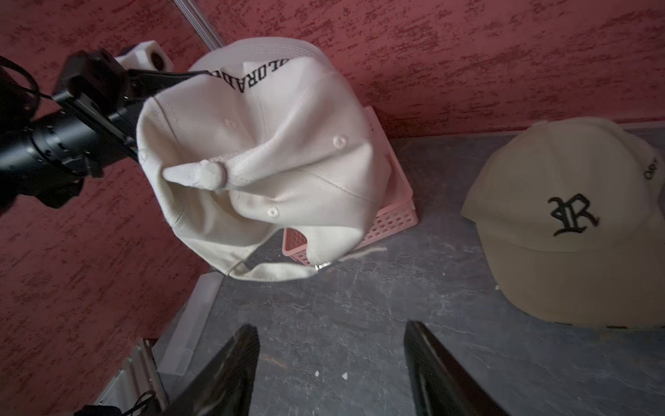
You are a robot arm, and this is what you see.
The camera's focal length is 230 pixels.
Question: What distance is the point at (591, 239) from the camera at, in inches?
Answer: 10.1

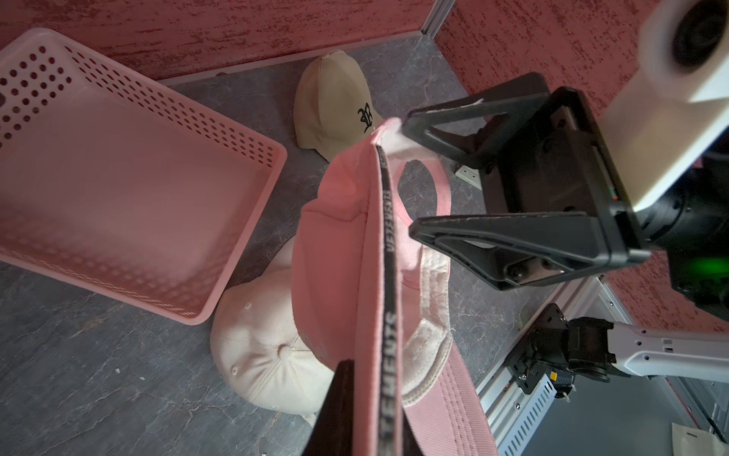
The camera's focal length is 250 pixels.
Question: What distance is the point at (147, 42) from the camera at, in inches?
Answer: 15.9

